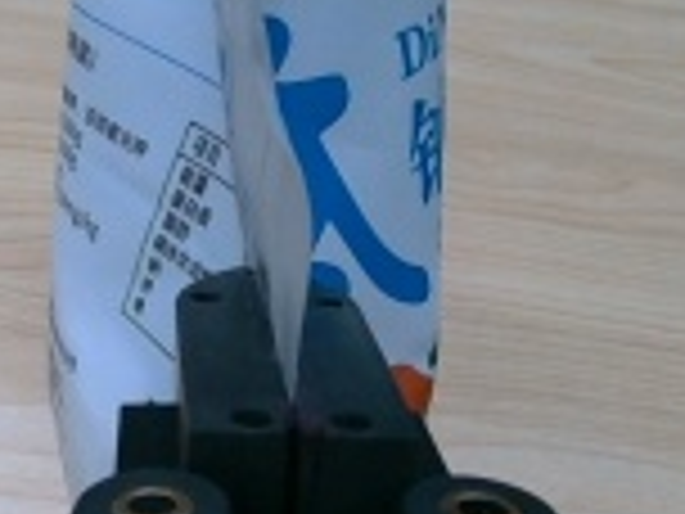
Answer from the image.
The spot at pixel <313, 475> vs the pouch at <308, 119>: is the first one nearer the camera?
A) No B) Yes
B)
